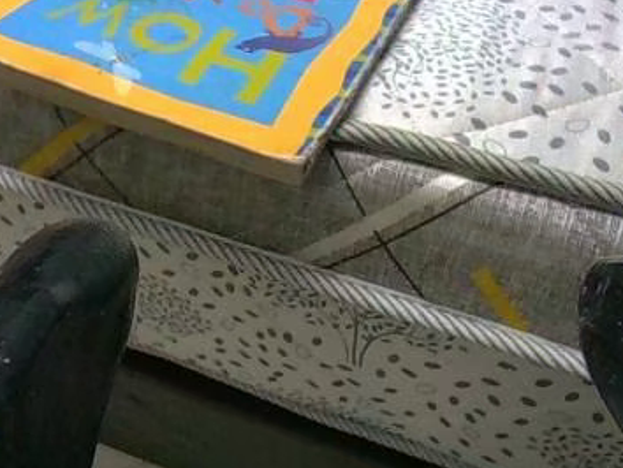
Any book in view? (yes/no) yes
